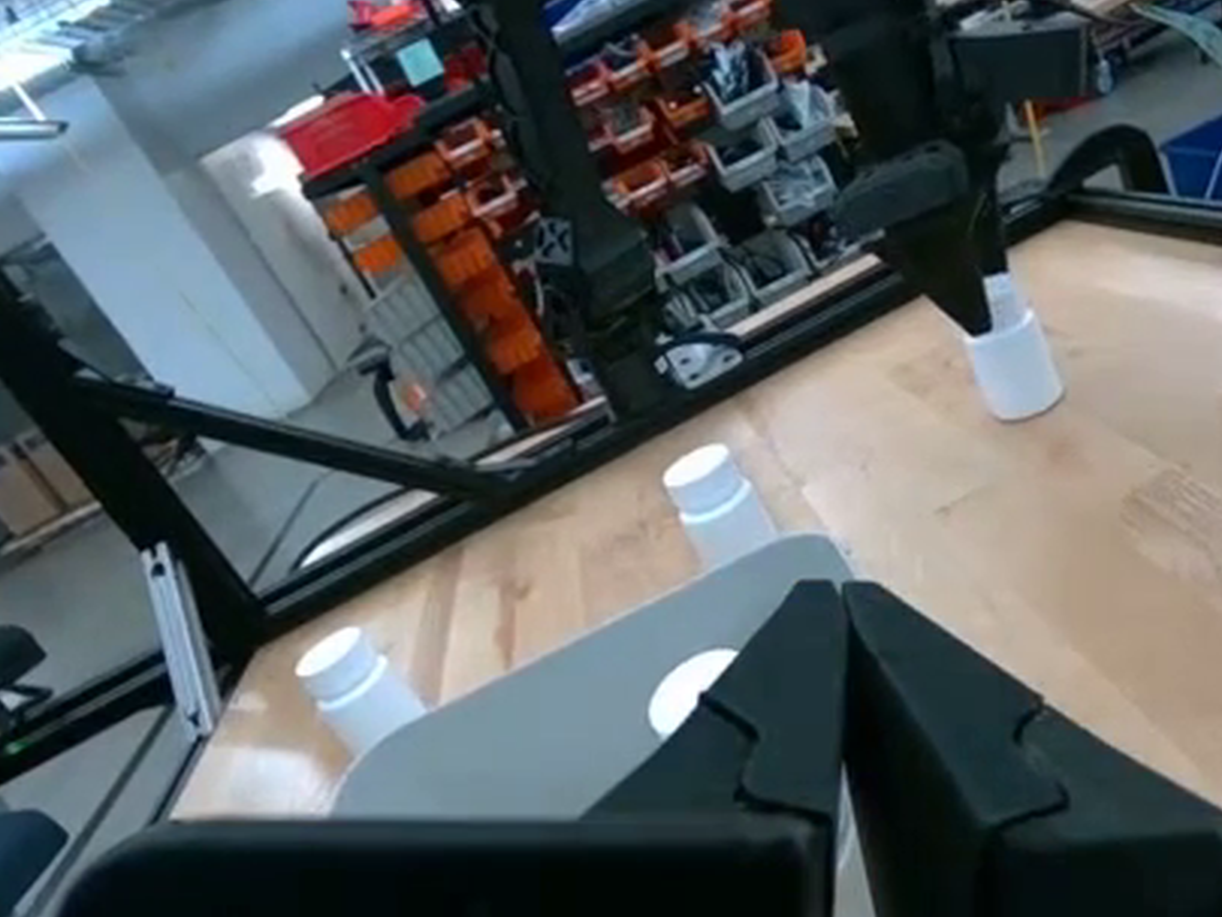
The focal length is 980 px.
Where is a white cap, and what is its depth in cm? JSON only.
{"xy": [333, 668], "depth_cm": 47.2}
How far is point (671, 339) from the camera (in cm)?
80.8
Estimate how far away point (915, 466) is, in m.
0.53
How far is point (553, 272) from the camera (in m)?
0.71
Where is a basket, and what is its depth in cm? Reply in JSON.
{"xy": [354, 125], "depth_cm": 279.8}
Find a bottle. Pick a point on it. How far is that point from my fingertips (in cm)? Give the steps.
Where the fingertips would meet: at (833, 616), depth ≈ 10.9 cm
Bottle: at (722, 511), depth ≈ 46.9 cm
Forward = object depth - fingertip depth = 46.9 - 10.9 = 36.0 cm
Right of the fingertips ≈ -1.9 cm
Down from the fingertips ≈ 1.1 cm
Total distance = √(forward² + right² + down²) = √(36.0² + (-1.9)² + 1.1²) = 36.1 cm
